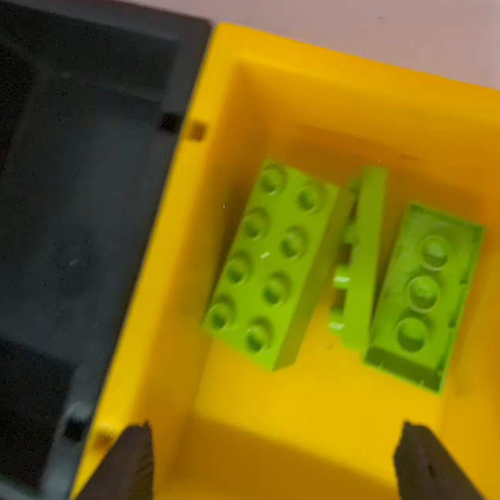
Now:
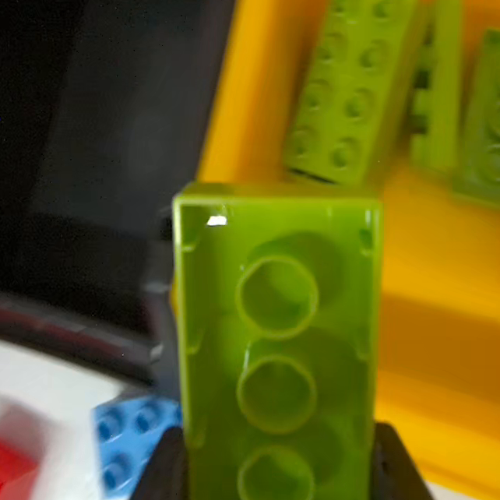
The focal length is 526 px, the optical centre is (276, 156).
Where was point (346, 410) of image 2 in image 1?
moved
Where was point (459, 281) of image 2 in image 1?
[363, 442]
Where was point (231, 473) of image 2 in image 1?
moved
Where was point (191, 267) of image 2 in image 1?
moved
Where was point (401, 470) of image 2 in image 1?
on the gripper
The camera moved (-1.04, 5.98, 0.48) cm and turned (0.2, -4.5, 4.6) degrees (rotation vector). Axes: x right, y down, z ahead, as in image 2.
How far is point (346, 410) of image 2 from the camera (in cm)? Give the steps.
Match in image 1: it moved, so can't triangulate
Depth by eye ≈ 8.4 cm
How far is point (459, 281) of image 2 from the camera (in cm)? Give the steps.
Match in image 1: (363, 442)
Lens distortion: small, but non-square pixels can throw off triangulation
Depth by eye ≈ 20.3 cm
